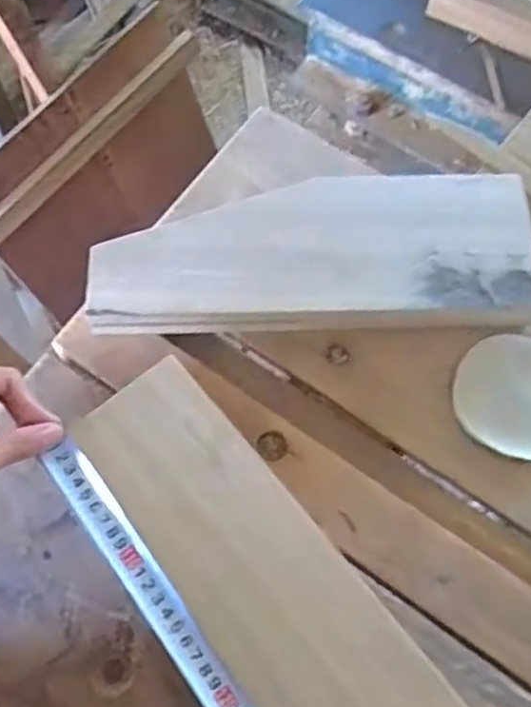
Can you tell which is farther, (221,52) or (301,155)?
(221,52)

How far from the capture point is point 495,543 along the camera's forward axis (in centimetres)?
47.5

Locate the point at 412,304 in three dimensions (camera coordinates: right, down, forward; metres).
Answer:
(0.107, -0.036, 0.501)

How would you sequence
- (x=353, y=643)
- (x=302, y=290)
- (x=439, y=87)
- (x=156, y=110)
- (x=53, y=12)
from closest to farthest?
(x=353, y=643)
(x=302, y=290)
(x=439, y=87)
(x=156, y=110)
(x=53, y=12)

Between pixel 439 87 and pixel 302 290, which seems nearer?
pixel 302 290

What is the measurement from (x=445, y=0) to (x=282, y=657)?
66.6cm

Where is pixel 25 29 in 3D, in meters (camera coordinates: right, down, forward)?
(-0.360, -0.485, 1.032)

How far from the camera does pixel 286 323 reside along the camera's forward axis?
19.88 inches

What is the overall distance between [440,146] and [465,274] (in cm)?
30.2

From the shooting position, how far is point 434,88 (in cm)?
73.5

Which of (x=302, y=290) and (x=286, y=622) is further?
(x=302, y=290)

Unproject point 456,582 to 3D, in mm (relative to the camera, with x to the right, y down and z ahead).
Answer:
(128, 154, 458)

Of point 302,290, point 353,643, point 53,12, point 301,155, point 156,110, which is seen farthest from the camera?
point 53,12

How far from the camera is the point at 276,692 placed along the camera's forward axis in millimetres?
400

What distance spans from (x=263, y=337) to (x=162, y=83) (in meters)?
0.838

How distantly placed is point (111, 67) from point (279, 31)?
773 mm

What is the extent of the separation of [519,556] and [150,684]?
0.261 m

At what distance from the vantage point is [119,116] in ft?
3.828

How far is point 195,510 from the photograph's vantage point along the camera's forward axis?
43.6 centimetres

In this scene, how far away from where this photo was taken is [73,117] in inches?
44.48

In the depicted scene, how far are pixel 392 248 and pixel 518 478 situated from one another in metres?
0.188

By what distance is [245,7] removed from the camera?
5.724 feet

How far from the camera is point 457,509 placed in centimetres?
48.6
